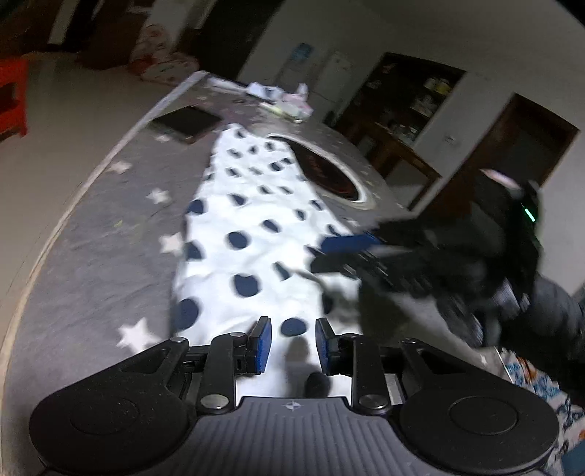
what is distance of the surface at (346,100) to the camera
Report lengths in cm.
It's about 433.7 centimetres away.
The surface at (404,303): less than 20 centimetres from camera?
Nope
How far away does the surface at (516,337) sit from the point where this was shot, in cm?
Somewhere near 21.4 centimetres.
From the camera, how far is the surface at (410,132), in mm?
About 2658 millimetres from the camera.
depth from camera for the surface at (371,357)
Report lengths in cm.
8.7 centimetres.
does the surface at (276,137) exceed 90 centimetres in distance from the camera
Nope
